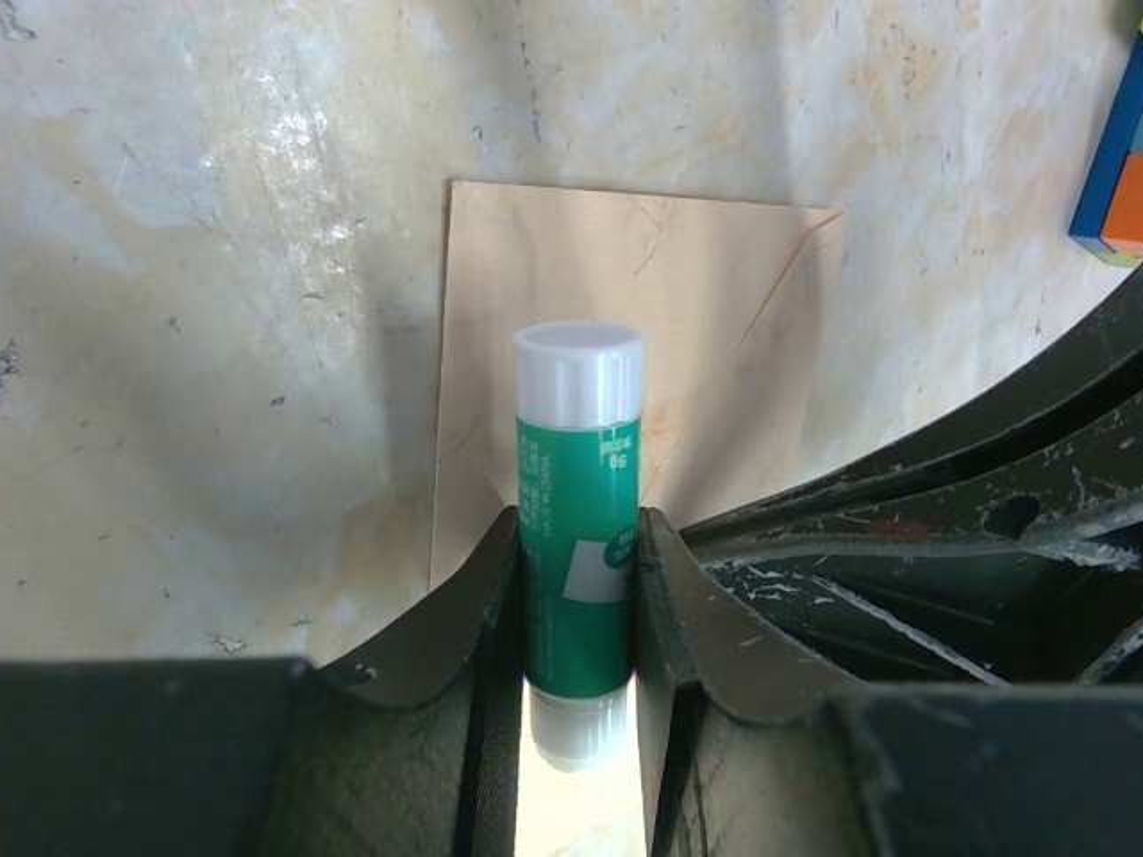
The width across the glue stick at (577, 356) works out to 17 millimetres.
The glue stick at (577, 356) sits 108 millimetres from the camera.
